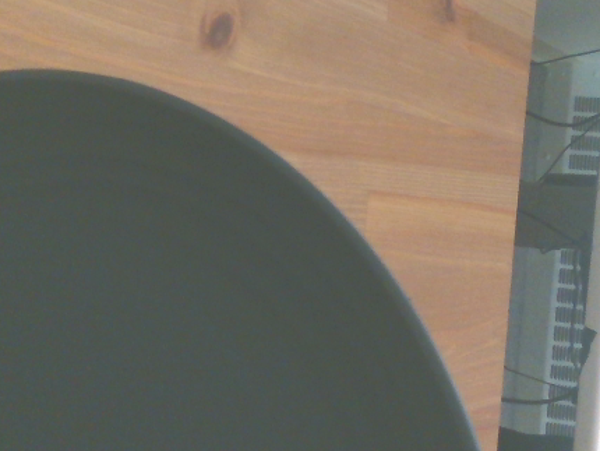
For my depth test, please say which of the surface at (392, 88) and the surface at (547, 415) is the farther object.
The surface at (547, 415)

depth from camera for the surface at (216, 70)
371 millimeters

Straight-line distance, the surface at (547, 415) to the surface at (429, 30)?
1720 millimeters

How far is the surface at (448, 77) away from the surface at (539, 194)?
428 millimeters

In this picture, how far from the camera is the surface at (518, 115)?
594 millimeters

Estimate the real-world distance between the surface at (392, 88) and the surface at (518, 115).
156 millimeters

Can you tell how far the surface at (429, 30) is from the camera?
497 millimeters

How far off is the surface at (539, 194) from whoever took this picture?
910 millimeters

